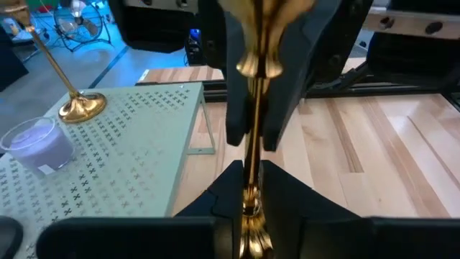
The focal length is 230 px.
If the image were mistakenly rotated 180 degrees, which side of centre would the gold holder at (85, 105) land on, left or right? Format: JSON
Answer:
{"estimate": "right"}
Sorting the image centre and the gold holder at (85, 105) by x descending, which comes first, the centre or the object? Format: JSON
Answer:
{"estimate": "the centre"}
